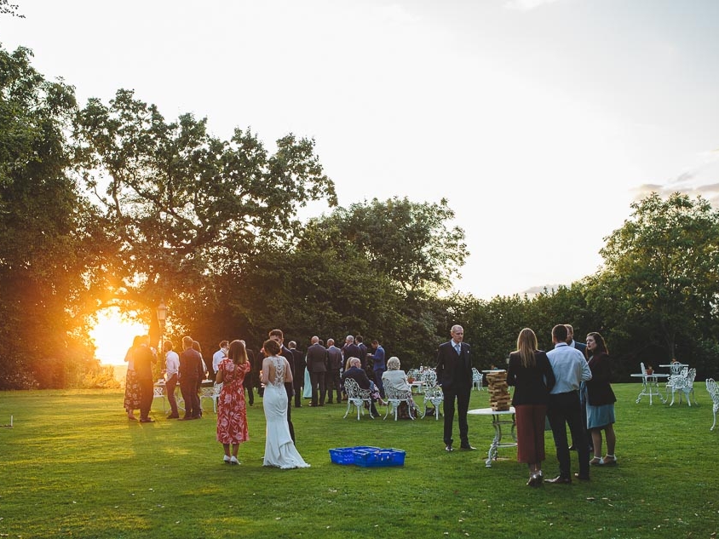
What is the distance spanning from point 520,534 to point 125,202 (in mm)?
29208

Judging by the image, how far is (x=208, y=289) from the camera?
3116 centimetres

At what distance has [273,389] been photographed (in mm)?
10009

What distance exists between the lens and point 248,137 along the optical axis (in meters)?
32.3

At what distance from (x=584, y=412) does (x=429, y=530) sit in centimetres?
459

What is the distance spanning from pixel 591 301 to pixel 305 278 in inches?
637

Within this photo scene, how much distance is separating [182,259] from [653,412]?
65.1 feet

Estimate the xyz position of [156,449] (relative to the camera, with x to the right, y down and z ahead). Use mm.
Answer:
(-3384, 2994, 11720)

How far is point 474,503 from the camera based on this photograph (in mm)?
7296

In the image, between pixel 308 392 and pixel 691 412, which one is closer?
pixel 691 412

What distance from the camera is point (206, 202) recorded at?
103ft

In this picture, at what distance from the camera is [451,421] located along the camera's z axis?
36.7ft

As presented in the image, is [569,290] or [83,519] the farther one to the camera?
[569,290]

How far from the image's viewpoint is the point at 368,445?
11.9 m

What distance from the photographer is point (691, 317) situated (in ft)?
130

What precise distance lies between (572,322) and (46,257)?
26942mm

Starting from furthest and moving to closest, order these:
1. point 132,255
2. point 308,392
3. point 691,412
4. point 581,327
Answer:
point 581,327 → point 132,255 → point 308,392 → point 691,412

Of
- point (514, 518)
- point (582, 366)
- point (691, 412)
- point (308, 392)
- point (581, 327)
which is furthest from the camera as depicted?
point (581, 327)

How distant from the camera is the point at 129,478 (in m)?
9.02

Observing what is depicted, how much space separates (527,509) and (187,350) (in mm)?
11679

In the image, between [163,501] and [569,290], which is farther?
[569,290]

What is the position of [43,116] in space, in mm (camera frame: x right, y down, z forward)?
(-12543, -6078, 27921)

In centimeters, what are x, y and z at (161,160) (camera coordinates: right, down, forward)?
(-882, -485, 3132)
